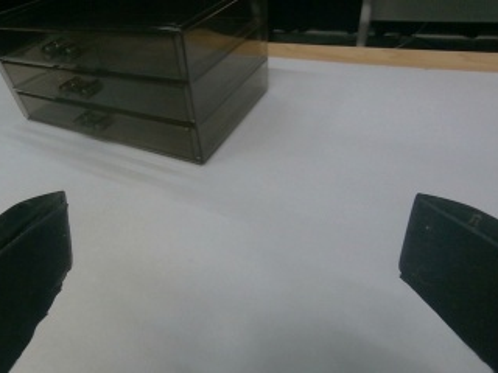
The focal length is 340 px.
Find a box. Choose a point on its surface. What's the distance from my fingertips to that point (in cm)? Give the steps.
Where the fingertips would meet: at (227, 205), depth ≈ 11.2 cm
Box: at (136, 72), depth ≈ 24.3 cm
Ahead = object depth - fingertip depth = 24.3 - 11.2 = 13.1 cm
Right of the fingertips ≈ -5.5 cm
Down from the fingertips ≈ -8.8 cm
Straight-line distance = sqrt(ahead^2 + right^2 + down^2) = sqrt(13.1^2 + (-5.5)^2 + (-8.8)^2) = 16.7 cm
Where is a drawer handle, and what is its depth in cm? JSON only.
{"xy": [83, 87], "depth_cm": 28.5}
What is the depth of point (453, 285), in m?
0.074
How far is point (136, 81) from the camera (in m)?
0.248
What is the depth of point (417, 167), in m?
0.236
